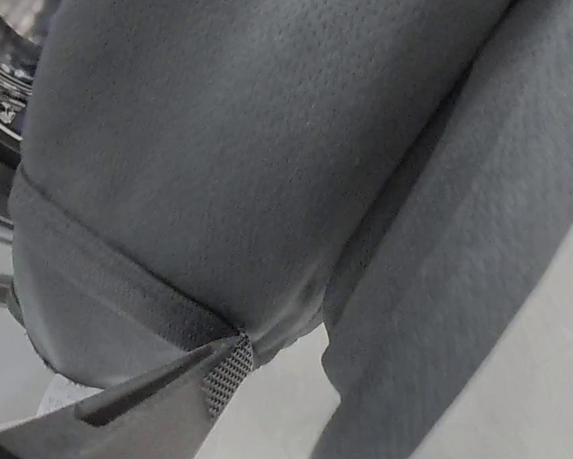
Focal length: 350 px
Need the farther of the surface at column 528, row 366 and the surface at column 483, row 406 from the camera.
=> the surface at column 528, row 366
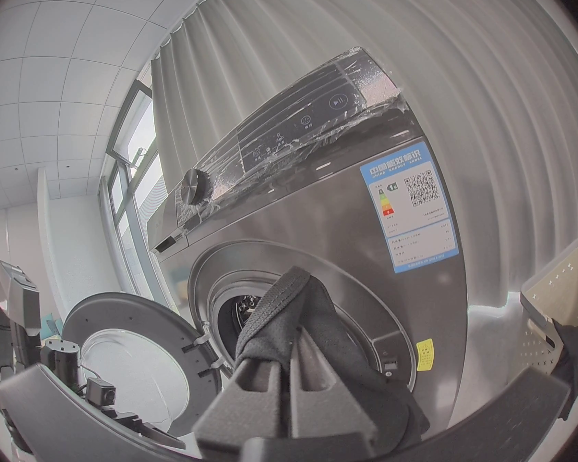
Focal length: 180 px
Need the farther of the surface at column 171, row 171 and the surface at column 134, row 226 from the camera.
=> the surface at column 134, row 226
